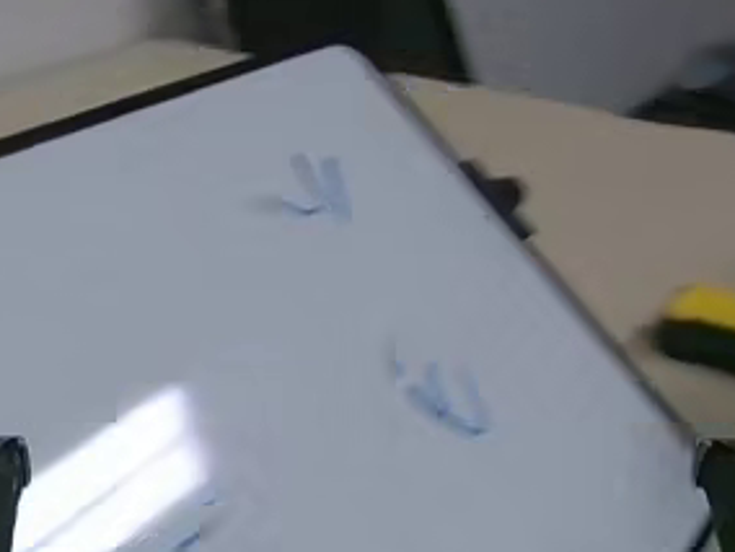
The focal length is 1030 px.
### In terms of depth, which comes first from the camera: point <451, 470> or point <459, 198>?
point <451, 470>

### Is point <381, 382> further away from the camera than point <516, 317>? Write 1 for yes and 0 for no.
0

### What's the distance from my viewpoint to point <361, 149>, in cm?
around 40.6 cm

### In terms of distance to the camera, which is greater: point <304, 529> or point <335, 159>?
point <335, 159>

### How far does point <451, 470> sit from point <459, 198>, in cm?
around 13.1 cm

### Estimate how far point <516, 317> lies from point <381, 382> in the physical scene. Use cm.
around 7.9 cm

